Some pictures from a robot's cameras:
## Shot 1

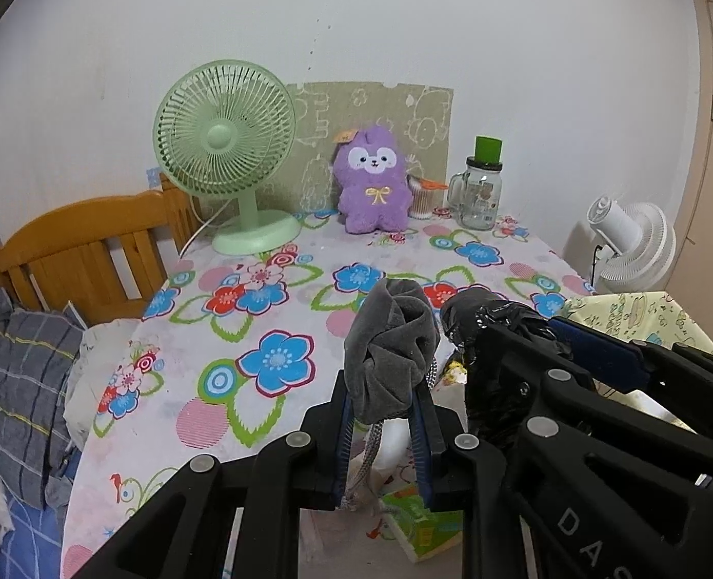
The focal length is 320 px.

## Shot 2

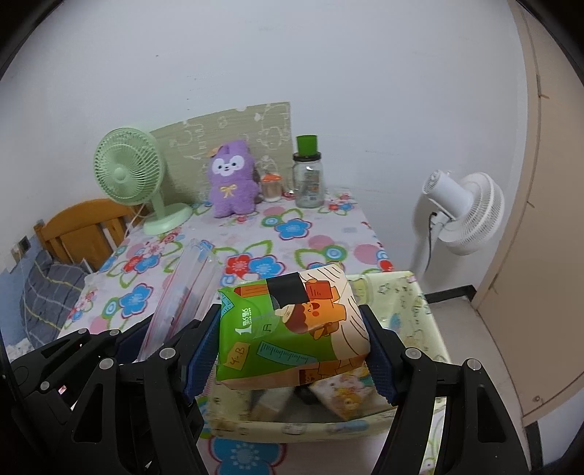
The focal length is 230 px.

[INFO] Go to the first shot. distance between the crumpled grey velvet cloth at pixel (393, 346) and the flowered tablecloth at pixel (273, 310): 31 cm
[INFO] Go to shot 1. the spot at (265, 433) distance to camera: 25 cm
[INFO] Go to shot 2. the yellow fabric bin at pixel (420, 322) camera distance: 18 cm
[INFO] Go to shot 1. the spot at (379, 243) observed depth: 54 cm
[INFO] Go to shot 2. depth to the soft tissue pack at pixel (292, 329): 9 cm
